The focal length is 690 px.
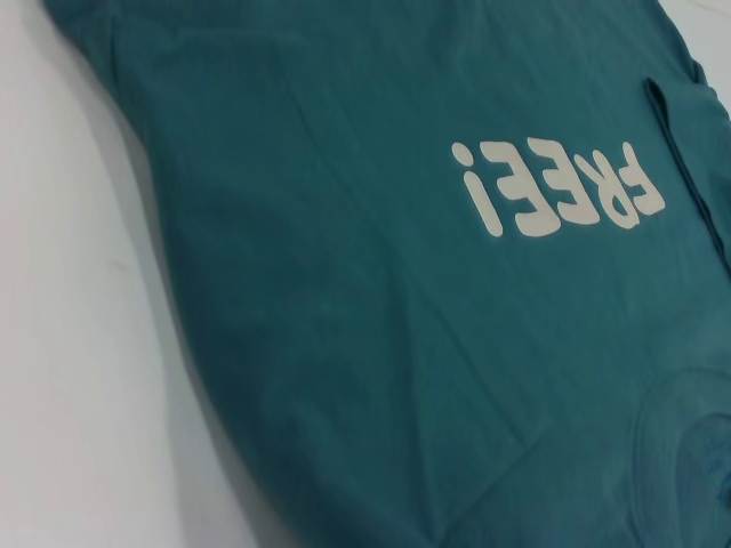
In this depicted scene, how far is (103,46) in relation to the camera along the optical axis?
0.228 meters

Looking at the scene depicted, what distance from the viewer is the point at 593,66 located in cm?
45.1

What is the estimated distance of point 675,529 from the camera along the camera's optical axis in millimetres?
285

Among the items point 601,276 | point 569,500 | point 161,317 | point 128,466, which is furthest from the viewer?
point 601,276

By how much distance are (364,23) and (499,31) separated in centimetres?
10.8

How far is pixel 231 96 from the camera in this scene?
0.811 feet

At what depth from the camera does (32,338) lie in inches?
7.20

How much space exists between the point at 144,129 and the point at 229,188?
32 millimetres

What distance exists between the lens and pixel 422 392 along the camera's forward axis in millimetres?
237

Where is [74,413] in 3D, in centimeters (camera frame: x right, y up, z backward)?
(-7.3, -3.5, -18.0)

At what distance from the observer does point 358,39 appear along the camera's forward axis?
317 mm

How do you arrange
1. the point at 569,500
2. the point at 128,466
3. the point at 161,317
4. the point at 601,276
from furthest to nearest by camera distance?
the point at 601,276 > the point at 569,500 > the point at 161,317 > the point at 128,466

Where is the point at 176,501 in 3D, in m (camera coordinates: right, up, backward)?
(-0.048, -0.059, -0.184)

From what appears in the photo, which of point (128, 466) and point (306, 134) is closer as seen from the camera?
point (128, 466)

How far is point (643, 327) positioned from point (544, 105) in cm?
13.4

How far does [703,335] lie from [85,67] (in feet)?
1.052

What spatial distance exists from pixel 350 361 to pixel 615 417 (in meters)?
0.134

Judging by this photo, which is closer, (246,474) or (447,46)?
(246,474)

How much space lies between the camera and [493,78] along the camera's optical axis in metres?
0.372

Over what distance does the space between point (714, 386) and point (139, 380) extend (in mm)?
288

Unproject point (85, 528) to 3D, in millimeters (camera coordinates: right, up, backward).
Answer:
(-66, -60, -170)

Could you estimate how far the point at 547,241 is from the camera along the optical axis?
328 mm

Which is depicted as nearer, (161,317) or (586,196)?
(161,317)
